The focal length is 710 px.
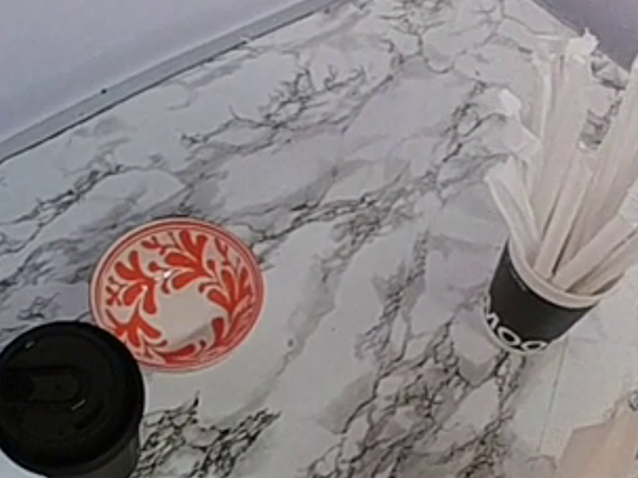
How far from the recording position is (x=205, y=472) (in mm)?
449

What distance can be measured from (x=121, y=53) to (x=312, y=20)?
20.8cm

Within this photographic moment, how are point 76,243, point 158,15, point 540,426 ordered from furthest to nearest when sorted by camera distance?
point 158,15 > point 76,243 > point 540,426

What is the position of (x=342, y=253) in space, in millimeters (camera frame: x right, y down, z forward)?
(18, 12, 561)

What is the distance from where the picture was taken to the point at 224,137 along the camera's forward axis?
0.617 m

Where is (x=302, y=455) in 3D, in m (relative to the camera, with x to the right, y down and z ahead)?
(-0.009, 0.145, 0.463)

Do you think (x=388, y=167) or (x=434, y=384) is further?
(x=388, y=167)

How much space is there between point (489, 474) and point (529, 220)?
0.185m

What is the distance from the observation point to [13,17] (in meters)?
0.526

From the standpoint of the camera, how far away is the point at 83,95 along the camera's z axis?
637 millimetres

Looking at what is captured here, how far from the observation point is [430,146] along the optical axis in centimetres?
63.9

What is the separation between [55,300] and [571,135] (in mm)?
379

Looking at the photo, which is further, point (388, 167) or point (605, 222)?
point (388, 167)

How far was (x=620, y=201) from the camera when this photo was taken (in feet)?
1.474

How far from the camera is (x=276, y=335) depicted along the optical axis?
1.684ft

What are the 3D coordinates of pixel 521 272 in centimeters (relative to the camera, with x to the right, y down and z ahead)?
(13.2, 2.1, 45.4)

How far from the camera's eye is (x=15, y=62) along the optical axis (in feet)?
1.833

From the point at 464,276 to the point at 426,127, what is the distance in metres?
0.162

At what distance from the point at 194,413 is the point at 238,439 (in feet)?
0.116

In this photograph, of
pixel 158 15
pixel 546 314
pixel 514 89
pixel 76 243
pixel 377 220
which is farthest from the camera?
pixel 514 89

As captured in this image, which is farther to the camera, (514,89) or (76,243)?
(514,89)

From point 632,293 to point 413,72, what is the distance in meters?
0.299

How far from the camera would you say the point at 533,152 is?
36.2 cm
